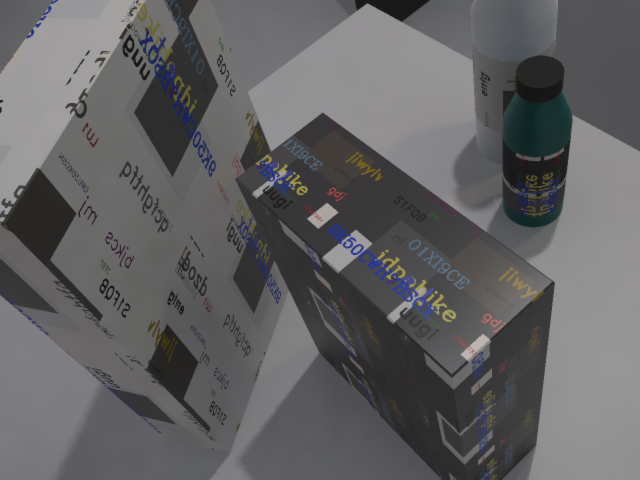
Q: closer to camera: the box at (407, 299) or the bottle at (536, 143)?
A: box
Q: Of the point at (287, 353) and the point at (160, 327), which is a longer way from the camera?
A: point at (287, 353)
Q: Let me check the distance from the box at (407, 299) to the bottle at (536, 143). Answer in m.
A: 0.225
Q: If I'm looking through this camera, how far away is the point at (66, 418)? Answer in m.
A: 0.547
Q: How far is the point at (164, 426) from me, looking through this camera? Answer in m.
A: 0.490
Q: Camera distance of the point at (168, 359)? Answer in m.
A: 0.406
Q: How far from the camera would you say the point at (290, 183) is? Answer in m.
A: 0.355
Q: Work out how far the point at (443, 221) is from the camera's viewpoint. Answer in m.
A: 0.322
